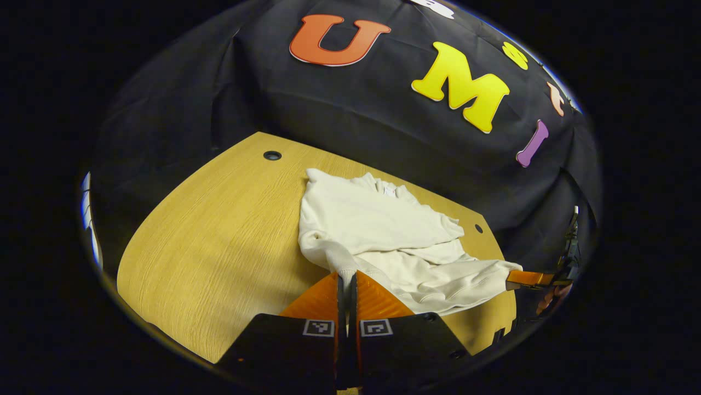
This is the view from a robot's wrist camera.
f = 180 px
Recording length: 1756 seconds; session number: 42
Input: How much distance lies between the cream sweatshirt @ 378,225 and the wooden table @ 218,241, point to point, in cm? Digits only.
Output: 29.6
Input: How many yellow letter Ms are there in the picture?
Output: Just one.
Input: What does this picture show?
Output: A gripper is holding a piece of cream fabric over a light wooden table, with colourful letters on a black cloth behind it.
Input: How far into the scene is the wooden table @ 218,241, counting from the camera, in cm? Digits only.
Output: 21.4
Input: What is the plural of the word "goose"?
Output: The plural of "goose" is "geese".
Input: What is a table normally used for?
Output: It is used for putting things on, such as when working or eating.
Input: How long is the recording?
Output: The recording is 1756 seconds long.
